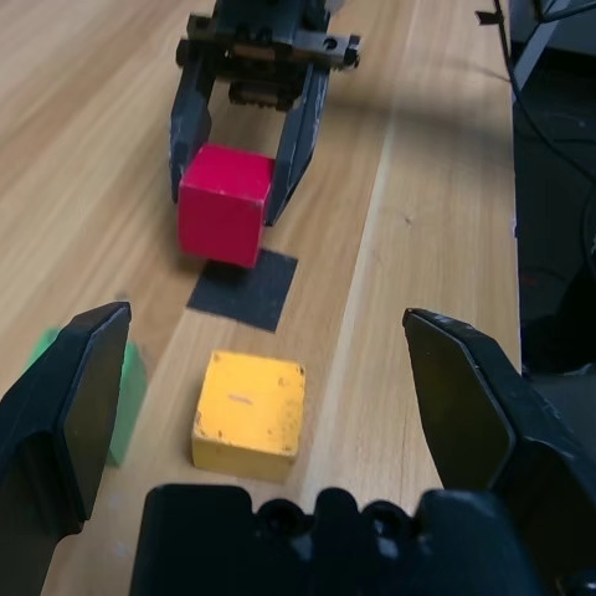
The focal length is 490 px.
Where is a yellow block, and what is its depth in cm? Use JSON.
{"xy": [248, 416], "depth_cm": 18.4}
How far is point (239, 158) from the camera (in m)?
0.242
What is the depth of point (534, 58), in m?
1.724
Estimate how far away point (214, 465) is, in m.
0.200
